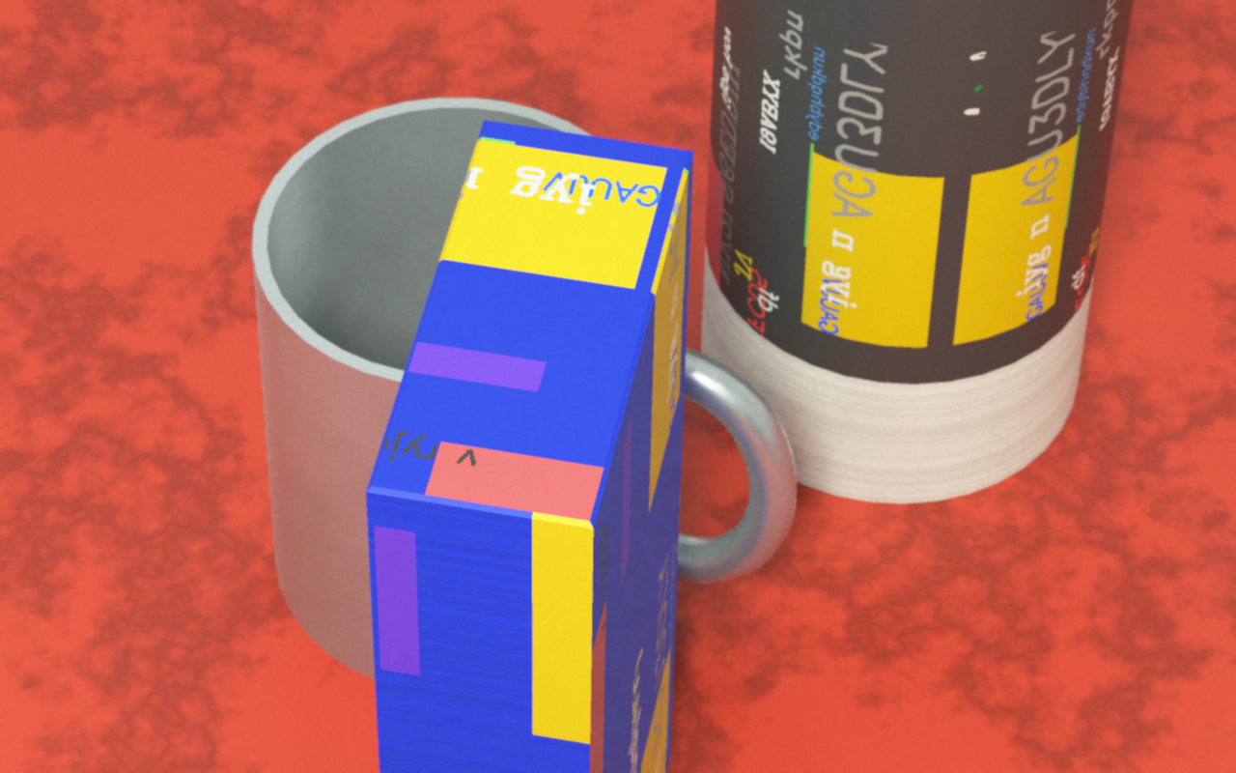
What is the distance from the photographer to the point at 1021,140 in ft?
2.792

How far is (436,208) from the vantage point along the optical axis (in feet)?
2.930

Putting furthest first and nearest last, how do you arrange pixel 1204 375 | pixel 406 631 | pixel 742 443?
pixel 1204 375 > pixel 742 443 > pixel 406 631

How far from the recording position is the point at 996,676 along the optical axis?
89.7 centimetres

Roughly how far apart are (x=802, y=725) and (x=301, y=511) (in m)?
0.118

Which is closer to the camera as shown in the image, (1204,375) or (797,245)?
(797,245)

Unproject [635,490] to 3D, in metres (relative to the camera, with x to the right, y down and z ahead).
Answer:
(0.003, 0.019, 0.737)

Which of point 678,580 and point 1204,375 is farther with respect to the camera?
point 1204,375

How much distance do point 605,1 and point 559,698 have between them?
1.164 ft

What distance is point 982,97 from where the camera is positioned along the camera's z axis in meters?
0.837

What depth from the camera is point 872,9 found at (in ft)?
2.695

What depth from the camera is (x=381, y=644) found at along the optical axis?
2.358ft

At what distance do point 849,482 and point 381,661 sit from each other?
0.227 metres

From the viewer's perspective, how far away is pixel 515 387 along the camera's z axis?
70.4cm

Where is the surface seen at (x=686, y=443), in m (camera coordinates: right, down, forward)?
(0.016, 0.013, 0.941)

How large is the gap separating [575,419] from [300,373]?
147 mm

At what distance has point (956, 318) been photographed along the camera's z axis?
2.906 feet

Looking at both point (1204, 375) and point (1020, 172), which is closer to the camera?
point (1020, 172)

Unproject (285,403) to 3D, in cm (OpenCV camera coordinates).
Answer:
(-6.9, 0.3, 85.0)

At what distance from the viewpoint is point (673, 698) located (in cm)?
89.2

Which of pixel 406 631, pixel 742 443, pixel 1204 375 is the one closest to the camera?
pixel 406 631

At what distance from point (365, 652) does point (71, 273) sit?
0.141 meters

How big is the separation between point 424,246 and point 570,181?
0.167 metres
